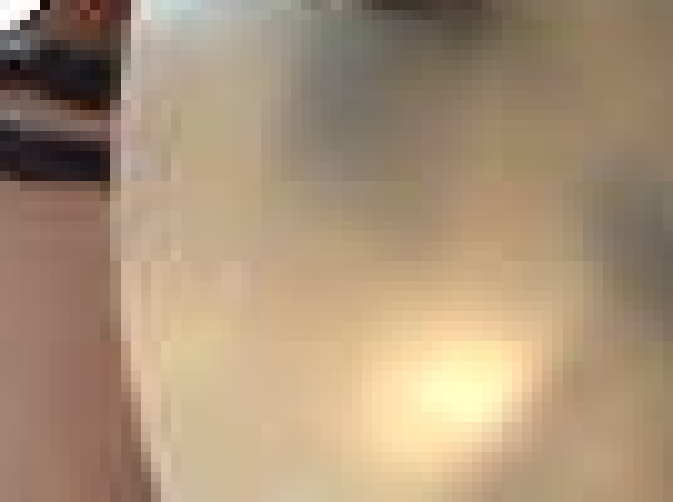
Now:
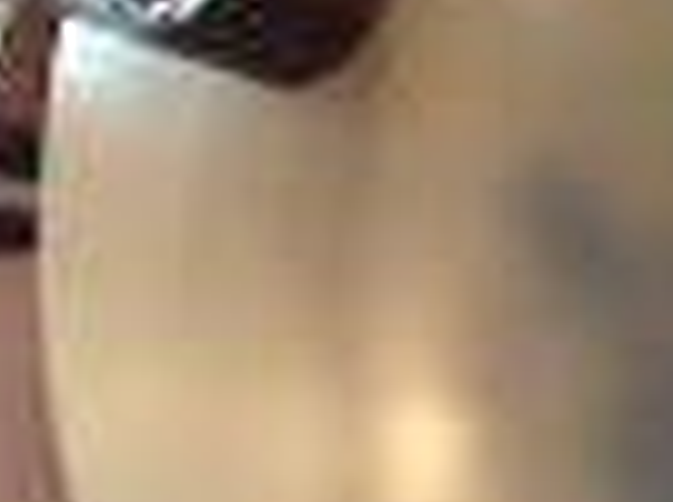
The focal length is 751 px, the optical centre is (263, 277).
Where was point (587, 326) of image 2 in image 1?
out of view
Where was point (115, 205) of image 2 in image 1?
[198, 118]
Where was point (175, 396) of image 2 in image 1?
[248, 317]
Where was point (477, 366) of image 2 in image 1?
[561, 299]
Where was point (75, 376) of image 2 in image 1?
[142, 295]
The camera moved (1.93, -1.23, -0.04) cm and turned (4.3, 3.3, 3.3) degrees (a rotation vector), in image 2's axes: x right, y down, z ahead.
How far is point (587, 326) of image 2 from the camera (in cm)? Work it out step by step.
Match in image 1: out of view, so can't triangulate
Depth ≈ 25.2 cm
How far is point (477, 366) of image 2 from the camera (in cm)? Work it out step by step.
Match in image 1: (561, 299)
Lens distortion: too large to triangulate
Depth ≈ 28.5 cm
